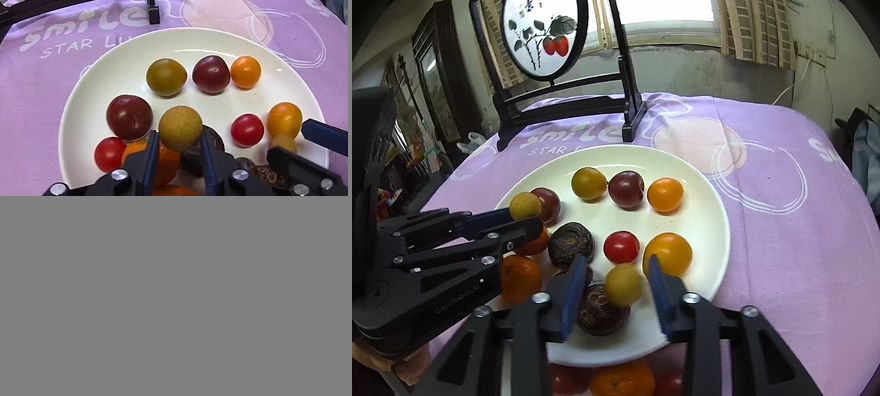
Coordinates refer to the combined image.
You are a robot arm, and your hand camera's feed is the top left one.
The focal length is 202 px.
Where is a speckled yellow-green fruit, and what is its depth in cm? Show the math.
Location: (180, 123)
Opposite edges: (170, 150), (188, 106)
Size in the image = √((188 − 170)² + (150 − 106)²) = 48 px
Real size ≈ 2.8 cm
Depth = focal length × real size / size in the image = 202 × 2.8 / 48 = 11.8 cm
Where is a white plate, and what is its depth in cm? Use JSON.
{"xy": [103, 81], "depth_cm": 20.7}
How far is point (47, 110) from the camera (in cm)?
20.3
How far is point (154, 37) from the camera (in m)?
0.241
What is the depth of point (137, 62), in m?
0.231
